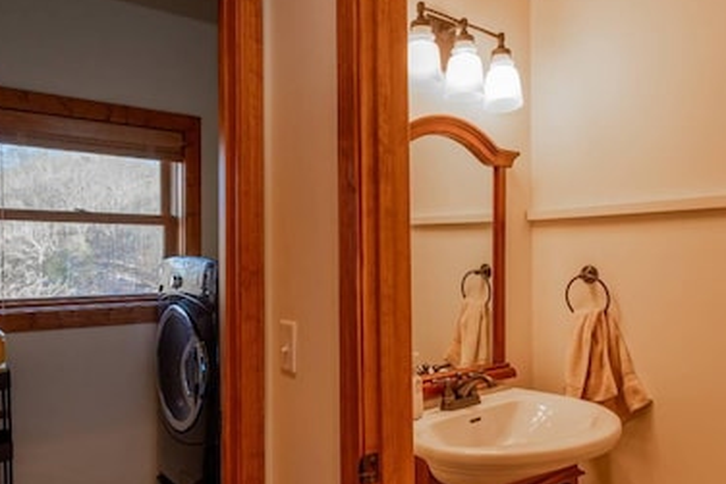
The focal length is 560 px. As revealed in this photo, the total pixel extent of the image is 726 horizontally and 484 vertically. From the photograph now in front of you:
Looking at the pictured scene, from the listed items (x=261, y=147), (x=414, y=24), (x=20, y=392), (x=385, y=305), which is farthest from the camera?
(x=20, y=392)

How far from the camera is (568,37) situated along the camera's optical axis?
2.09m

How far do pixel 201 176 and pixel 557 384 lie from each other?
2094 mm

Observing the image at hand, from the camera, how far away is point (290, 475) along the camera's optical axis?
1292 mm

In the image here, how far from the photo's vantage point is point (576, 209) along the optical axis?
6.66 feet

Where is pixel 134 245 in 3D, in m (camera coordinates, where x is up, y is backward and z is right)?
(-0.02, -2.99, -1.20)

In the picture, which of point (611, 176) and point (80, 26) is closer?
point (611, 176)

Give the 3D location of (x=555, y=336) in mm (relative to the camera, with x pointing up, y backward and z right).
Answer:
(-358, -2100, 725)

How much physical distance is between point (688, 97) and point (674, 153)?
0.17 meters

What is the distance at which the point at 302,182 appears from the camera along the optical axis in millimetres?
1273

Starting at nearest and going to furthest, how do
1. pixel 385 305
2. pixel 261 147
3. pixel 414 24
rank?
1. pixel 385 305
2. pixel 261 147
3. pixel 414 24

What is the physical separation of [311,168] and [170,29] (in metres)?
2.24

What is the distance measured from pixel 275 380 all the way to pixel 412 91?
1080mm

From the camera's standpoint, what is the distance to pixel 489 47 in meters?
2.12

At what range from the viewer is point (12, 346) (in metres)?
2.58

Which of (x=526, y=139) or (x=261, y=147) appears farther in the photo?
(x=526, y=139)

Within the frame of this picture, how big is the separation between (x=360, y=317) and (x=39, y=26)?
8.07 feet

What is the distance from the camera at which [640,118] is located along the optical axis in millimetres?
1877

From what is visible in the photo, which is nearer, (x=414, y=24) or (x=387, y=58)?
(x=387, y=58)

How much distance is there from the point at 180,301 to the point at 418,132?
135 centimetres

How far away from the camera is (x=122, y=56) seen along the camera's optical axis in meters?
2.89

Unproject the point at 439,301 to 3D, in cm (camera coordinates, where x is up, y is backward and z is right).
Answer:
(-22, -200, 27)

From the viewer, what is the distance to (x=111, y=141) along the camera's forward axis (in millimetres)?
2865
